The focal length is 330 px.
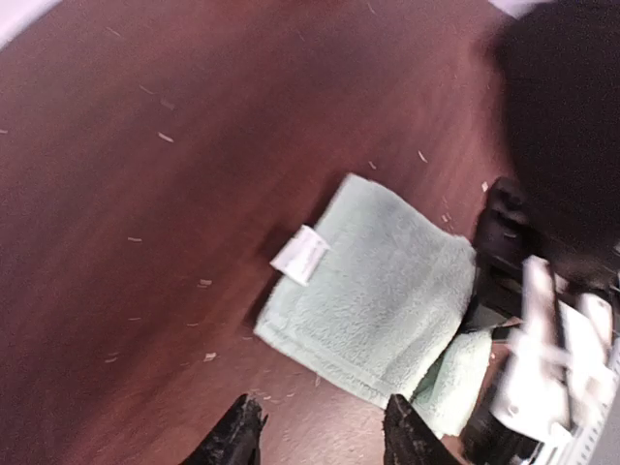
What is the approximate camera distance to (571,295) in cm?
11.4

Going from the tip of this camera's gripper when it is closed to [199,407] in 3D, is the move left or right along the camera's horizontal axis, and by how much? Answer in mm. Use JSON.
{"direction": "left", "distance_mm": 78}

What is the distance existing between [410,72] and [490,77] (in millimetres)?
121

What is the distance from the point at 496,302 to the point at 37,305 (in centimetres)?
28.9

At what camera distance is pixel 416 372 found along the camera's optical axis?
0.198 metres

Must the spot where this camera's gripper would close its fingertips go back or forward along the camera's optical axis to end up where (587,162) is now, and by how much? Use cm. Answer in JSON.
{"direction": "back", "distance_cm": 4.2}

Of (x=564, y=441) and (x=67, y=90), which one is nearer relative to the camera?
(x=564, y=441)

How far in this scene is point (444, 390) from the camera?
18.6 cm

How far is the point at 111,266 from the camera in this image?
189 millimetres

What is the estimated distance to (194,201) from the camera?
211mm

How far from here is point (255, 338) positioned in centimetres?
20.0

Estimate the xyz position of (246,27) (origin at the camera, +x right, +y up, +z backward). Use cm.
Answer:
(-6.7, 20.1, -25.5)

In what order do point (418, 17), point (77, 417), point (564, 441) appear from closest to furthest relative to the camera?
point (564, 441) < point (77, 417) < point (418, 17)

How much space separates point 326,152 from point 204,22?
181 millimetres

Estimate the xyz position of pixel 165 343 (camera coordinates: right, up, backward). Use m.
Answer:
(-0.098, -0.065, -0.186)

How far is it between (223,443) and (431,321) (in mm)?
171

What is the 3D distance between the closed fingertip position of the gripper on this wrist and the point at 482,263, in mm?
98

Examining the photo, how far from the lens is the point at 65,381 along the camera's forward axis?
16.3 cm

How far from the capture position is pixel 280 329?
0.201m

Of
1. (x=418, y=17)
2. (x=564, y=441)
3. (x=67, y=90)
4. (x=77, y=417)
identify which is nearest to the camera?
(x=564, y=441)

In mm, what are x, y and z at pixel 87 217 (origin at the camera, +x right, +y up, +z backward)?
(-164, 18, -191)

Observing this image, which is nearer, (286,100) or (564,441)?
(564,441)

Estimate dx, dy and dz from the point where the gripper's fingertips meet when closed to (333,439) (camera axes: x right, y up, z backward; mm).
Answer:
(9, -81, -101)

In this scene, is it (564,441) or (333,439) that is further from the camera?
(333,439)

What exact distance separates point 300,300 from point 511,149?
0.159 meters

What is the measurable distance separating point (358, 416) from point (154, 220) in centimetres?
19.3

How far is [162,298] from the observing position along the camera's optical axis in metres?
0.192
